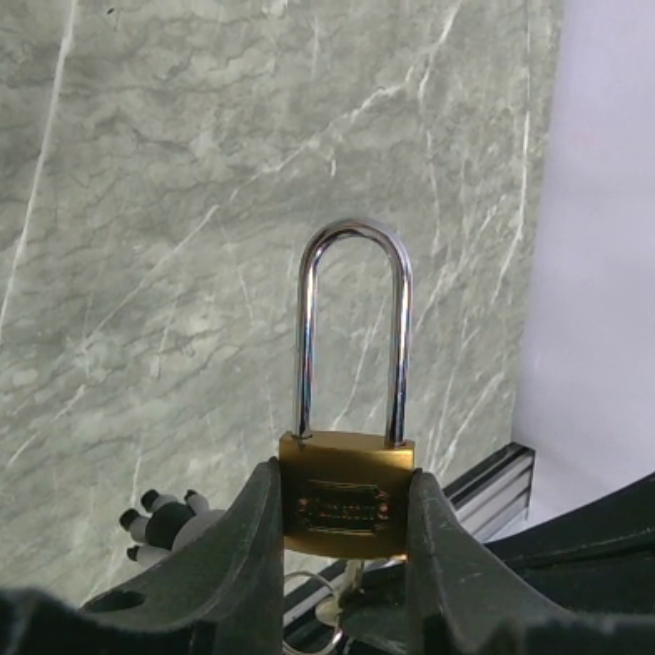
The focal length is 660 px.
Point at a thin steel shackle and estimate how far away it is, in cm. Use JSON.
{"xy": [370, 229], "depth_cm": 13.3}
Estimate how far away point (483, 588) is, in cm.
8.2
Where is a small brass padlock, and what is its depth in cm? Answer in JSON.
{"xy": [346, 480], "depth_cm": 14.1}
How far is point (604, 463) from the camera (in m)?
0.671
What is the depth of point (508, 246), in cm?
55.4
